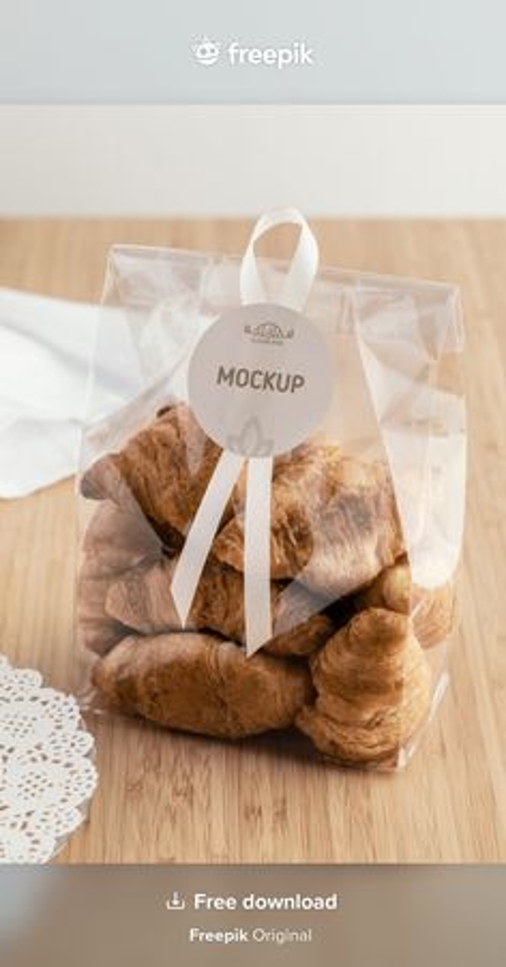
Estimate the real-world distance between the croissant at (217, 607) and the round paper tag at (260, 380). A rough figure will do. The segment joining the croissant at (217, 607) and the round paper tag at (260, 380) has a length of 12 centimetres.
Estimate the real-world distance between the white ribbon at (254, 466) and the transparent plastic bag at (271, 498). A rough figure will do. The segment joining the white ribbon at (254, 466) and the transparent plastic bag at (271, 498) has a length of 2 centimetres.
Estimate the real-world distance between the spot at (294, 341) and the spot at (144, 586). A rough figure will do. The segment joining the spot at (294, 341) and the spot at (144, 586) has a length of 14 centimetres.
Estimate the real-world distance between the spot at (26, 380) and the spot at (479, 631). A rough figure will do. The segment joining the spot at (26, 380) and the spot at (479, 631) has a length of 38 centimetres.
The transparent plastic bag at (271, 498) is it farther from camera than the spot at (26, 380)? no
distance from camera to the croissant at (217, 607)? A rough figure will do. Looking through the camera, the croissant at (217, 607) is about 164 centimetres away.
